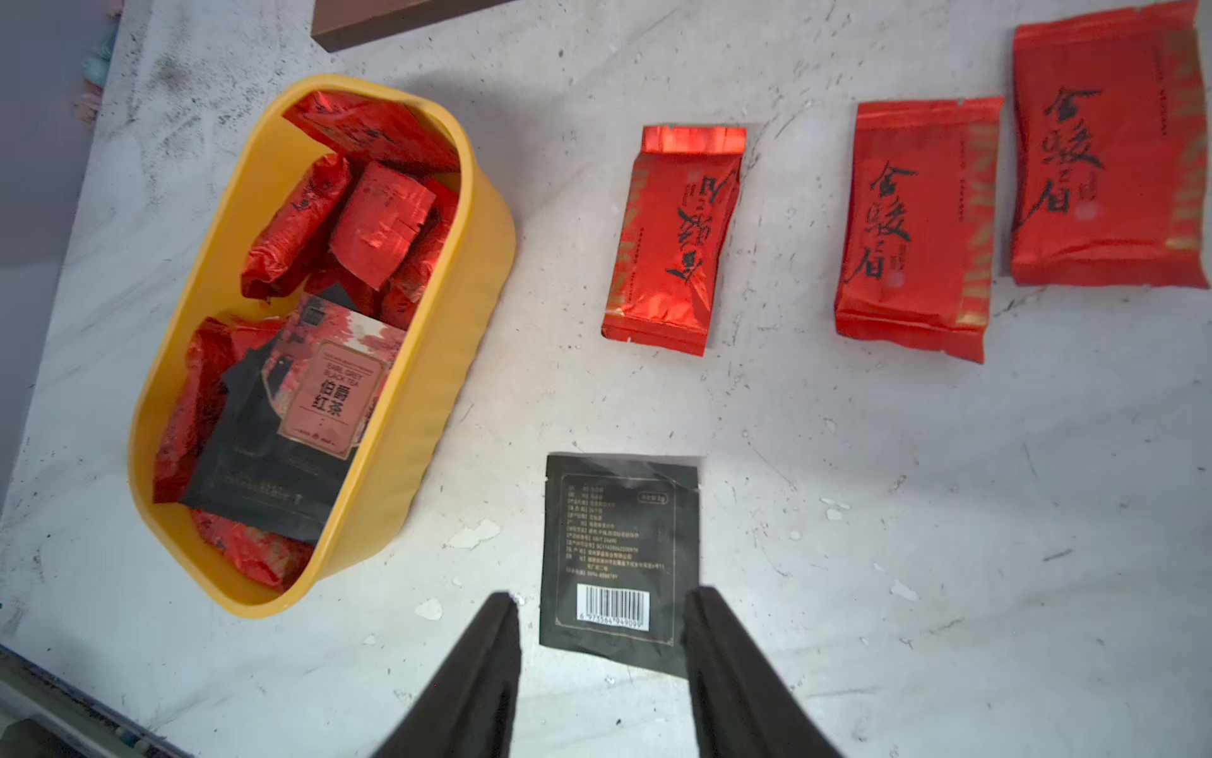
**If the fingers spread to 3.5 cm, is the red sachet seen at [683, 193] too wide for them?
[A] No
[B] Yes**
B

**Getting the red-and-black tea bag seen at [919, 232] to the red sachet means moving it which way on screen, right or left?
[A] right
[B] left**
B

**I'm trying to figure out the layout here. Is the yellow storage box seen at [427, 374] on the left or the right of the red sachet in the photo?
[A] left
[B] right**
A

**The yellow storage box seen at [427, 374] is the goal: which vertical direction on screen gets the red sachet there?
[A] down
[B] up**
A

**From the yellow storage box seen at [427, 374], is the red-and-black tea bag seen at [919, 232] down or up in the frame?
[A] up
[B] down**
A

